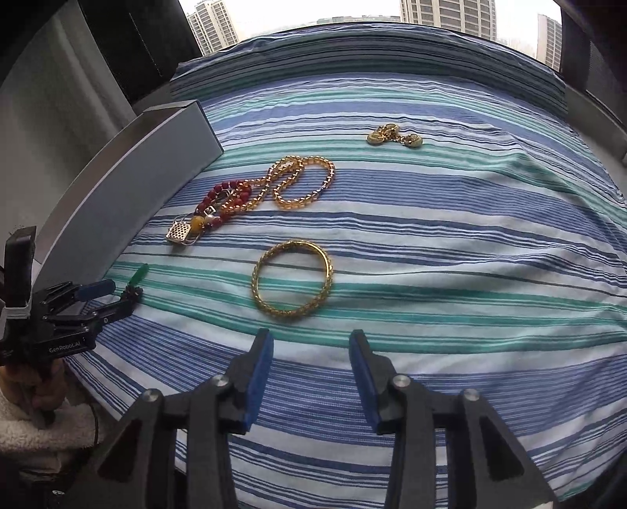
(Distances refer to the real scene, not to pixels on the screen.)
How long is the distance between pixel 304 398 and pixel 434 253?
0.149 metres

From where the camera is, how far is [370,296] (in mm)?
173

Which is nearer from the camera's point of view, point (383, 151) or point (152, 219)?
point (383, 151)

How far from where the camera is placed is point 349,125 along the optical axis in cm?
29.7

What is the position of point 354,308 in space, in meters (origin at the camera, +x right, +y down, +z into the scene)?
(0.032, 0.028, 0.172)

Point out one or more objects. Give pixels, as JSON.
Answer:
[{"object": "gold bangle", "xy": [292, 280]}, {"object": "fleecy sleeve", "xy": [31, 430]}]

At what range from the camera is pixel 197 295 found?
0.207 meters

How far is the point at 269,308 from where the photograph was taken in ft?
0.602

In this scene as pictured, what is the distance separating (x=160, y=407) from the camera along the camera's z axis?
0.200ft

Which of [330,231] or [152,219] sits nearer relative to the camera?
[330,231]

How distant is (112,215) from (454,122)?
509mm

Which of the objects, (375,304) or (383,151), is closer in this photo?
(375,304)

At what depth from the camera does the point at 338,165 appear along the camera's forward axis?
0.833ft

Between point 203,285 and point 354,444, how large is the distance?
18.4cm

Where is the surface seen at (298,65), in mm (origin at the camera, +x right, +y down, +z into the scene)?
(-30, -524, 450)

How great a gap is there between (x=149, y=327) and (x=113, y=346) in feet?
0.236

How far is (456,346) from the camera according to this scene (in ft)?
0.465

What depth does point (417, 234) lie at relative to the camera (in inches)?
7.52
